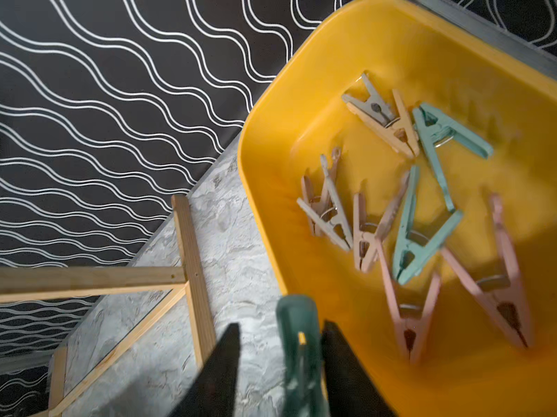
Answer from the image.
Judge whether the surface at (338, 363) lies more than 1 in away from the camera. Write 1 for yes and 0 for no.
1
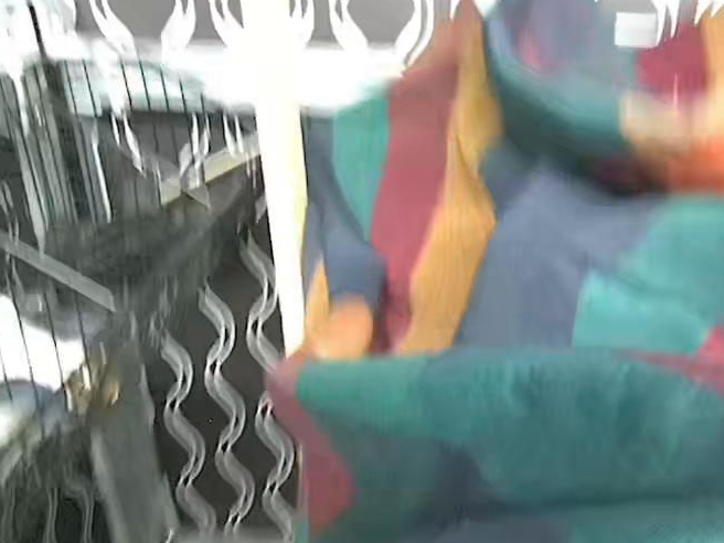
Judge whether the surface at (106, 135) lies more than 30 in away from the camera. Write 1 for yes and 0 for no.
0
